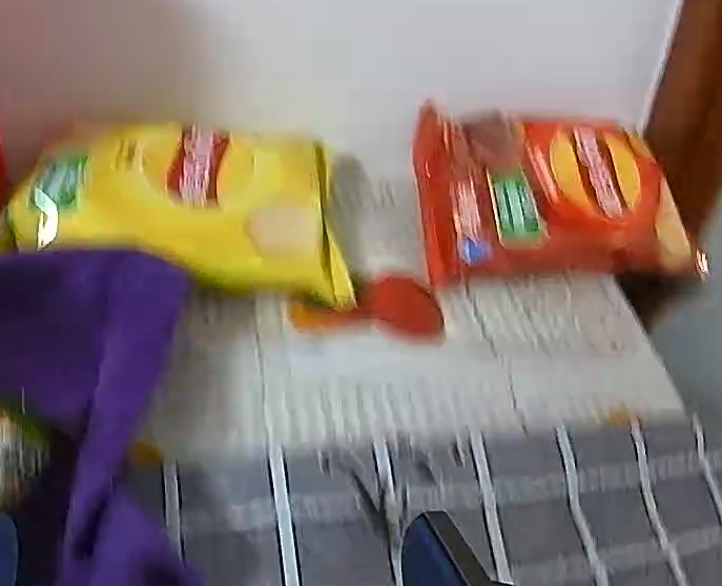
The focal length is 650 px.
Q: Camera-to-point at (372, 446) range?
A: About 260 millimeters
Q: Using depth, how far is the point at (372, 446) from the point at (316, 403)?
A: About 36 millimeters
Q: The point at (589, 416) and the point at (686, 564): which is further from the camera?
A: The point at (589, 416)
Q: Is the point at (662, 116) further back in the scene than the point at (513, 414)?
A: Yes
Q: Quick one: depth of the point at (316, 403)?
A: About 283 millimeters
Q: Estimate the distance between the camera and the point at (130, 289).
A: About 268 millimeters
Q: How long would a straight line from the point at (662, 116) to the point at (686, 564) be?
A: About 318 millimeters
